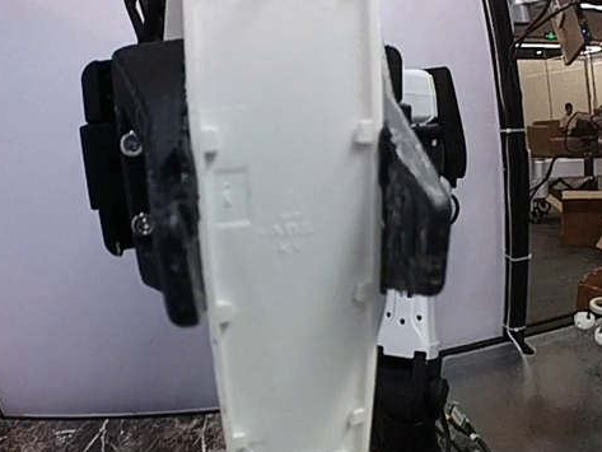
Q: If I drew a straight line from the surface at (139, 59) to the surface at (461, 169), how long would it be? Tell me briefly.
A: ~40.3 cm
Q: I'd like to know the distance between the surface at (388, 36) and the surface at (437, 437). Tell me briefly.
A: 53.8 cm
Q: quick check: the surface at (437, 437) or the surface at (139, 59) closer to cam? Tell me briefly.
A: The surface at (139, 59) is nearer.
